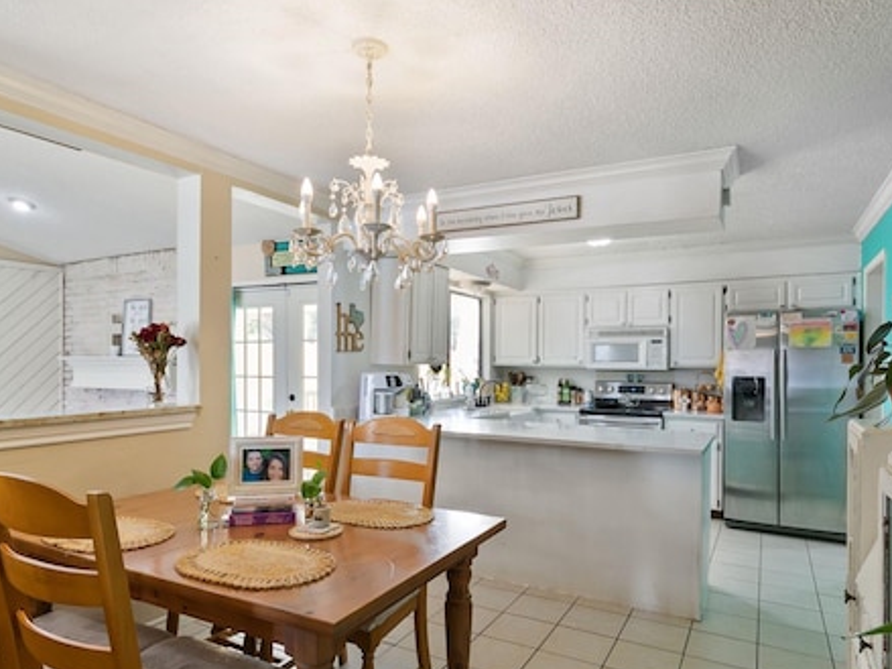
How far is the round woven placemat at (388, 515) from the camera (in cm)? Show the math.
Opposite edges: (330, 510), (433, 517)
Physical size ≈ 37.7 cm
Apparent size = √((433 - 330)² + (517 - 510)²) = 103 px
Focal length ≈ 560 px
Depth = focal length · physical size / apparent size = 560 · 37.7 / 103 = 205.0 cm
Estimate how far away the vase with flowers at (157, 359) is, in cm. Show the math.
Opposite edges: (137, 329), (163, 401)
Physical size ≈ 37.3 cm
Apparent size = √((163 - 137)² + (401 - 329)²) = 77 px
Depth = focal length · physical size / apparent size = 560 · 37.3 / 77 = 271.3 cm
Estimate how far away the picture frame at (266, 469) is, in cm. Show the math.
Opposite edges: (231, 465), (301, 465)
Physical size ≈ 24.6 cm
Apparent size = 301 - 231 = 70 px
Depth = focal length · physical size / apparent size = 560 · 24.6 / 70 = 196.8 cm
